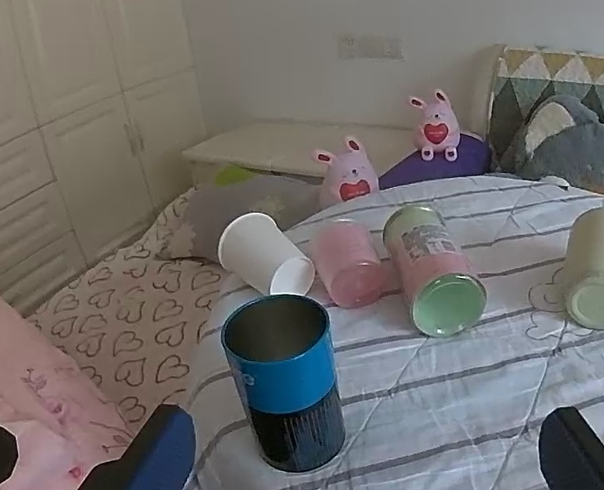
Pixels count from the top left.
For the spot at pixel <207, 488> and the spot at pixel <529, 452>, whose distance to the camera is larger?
the spot at pixel <207, 488>
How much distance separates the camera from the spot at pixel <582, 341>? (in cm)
38.1 cm
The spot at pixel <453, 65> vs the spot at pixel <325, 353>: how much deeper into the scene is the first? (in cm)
117.1 cm
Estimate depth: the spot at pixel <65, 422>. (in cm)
75.4 cm
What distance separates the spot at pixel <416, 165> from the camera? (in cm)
113.2 cm
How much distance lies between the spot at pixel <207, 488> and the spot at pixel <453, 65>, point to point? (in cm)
141.3 cm
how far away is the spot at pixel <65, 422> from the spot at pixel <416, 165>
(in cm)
89.1 cm
